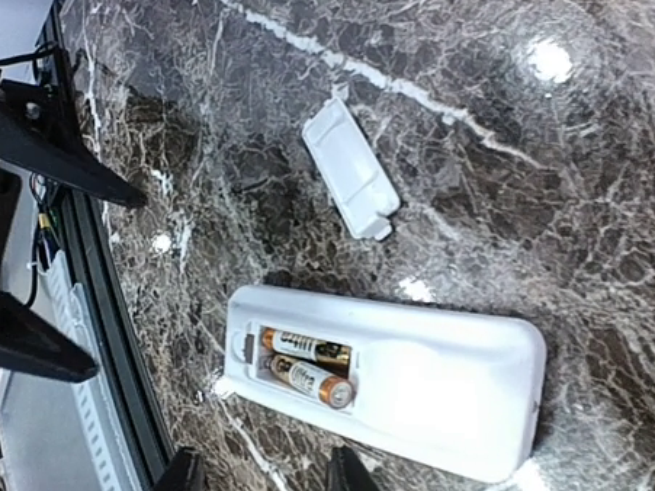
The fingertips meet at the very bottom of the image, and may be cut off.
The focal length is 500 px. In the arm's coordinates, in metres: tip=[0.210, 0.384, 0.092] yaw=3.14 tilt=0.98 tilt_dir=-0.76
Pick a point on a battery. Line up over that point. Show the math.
Battery: at (312, 381)
Where the gripper would land: (420, 412)
Error right in the picture ≈ -0.042 m
Error up in the picture ≈ 0.006 m
Picture right, in the arm's axes = (cos(yaw), sin(yaw)) = (cos(3.14), sin(3.14)) = (-1.000, 0.002)
Picture up, in the arm's axes = (-sin(yaw), cos(yaw)) = (-0.002, -1.000)
Move = error right · picture right + error up · picture up = -0.042 · (-1.000, 0.002) + 0.006 · (-0.002, -1.000) = (0.042, -0.006) m
Goal = tip + move = (0.210, 0.384) + (0.042, -0.006) = (0.252, 0.378) m
Distance to move = √(0.042² + (-0.006)²) = 0.042 m
Lined up already (within 0.02 m)? 0.042 ≥ 0.02, so no
